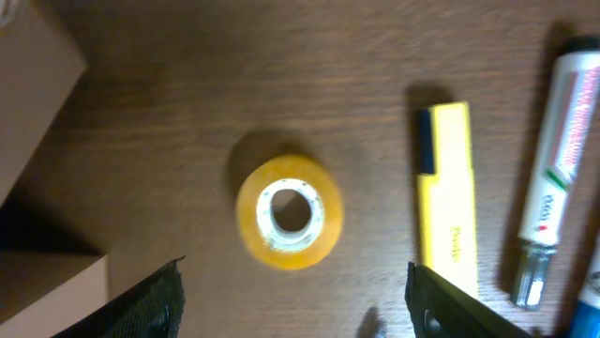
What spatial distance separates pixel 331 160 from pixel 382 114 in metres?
0.036

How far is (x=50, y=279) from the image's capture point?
149 mm

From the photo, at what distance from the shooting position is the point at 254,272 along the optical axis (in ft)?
0.585

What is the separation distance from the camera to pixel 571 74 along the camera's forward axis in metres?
0.141

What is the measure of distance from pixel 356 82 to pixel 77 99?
15.2cm

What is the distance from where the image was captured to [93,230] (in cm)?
17.7

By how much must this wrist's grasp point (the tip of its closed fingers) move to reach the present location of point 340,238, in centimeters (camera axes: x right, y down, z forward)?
(2.5, 0.5, 7.8)

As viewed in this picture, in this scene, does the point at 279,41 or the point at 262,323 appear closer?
the point at 279,41

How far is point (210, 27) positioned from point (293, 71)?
4.9 centimetres

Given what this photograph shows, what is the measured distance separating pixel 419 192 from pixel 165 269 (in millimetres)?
134

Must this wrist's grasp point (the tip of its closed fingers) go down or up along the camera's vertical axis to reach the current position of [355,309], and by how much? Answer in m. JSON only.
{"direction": "down", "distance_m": 0.049}

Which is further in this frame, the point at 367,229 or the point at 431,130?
the point at 367,229

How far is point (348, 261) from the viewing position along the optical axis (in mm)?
175

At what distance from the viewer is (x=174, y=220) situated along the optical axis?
0.174 m

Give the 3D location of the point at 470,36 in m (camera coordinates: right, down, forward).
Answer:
(0.088, -0.067, 0.154)

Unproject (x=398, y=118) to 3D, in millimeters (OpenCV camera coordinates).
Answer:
(54, -26, 162)

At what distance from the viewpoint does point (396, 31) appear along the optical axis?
0.508ft

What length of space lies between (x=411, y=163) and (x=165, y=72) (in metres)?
0.141

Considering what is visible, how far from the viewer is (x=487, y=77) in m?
0.157

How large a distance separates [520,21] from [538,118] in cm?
5.1

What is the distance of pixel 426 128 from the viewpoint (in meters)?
0.149

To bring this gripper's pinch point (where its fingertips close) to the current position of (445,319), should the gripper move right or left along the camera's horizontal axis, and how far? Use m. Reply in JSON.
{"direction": "right", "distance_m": 0.035}

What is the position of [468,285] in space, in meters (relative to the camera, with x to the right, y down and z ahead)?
(0.090, 0.062, 0.159)

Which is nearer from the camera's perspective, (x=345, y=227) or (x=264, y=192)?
(x=264, y=192)

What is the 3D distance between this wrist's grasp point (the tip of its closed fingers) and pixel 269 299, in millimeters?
98
